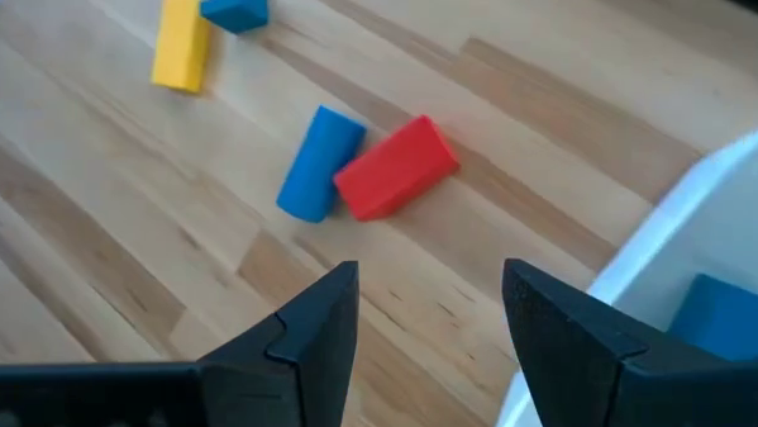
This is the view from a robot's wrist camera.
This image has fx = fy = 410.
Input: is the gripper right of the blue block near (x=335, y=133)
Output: Yes
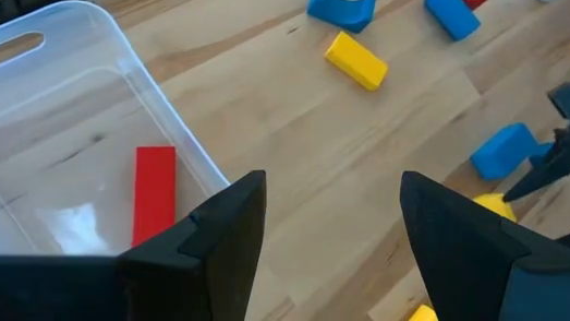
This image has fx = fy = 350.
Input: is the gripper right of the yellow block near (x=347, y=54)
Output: No
